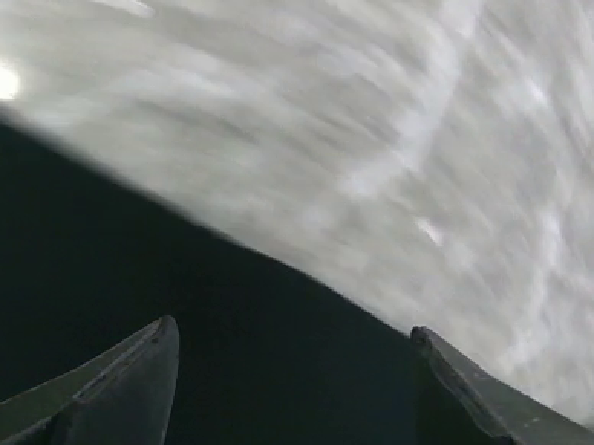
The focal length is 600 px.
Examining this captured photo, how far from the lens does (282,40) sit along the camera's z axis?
257 mm

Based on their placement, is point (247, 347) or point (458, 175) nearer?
point (247, 347)

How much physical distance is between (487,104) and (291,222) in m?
0.125

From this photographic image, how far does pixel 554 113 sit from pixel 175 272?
0.748 feet

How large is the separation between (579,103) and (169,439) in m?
0.285

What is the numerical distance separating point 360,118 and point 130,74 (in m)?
0.103

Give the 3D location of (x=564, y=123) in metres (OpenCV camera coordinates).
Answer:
(0.152, -0.056, 0.339)

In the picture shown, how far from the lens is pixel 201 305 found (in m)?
0.254

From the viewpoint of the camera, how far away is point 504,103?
0.317 m

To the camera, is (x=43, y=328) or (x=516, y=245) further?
(x=516, y=245)

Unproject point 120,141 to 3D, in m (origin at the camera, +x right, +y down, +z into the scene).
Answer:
(-0.067, -0.030, 0.232)

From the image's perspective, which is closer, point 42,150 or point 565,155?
point 42,150

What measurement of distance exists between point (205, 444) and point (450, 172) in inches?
7.01

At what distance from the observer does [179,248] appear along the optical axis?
247 mm

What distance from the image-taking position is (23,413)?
3.39 inches

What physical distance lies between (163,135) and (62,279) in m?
0.067

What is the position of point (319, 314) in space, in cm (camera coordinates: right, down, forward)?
(1.1, 4.4, 28.1)

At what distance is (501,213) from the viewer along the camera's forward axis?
32.6cm

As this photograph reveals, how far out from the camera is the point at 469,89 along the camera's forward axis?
0.305 metres

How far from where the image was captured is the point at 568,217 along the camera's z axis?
35.1cm

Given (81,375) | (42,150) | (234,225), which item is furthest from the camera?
(234,225)

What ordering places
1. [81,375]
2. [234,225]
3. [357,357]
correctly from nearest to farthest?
[81,375] → [234,225] → [357,357]

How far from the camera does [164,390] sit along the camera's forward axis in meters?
0.135
